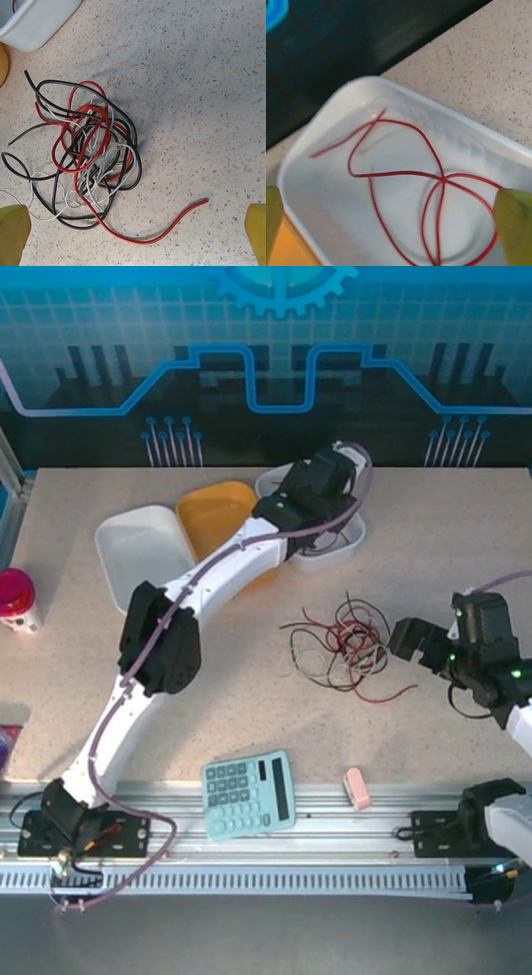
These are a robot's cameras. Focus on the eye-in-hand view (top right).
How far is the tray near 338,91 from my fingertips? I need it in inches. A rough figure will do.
Approximately 8 inches

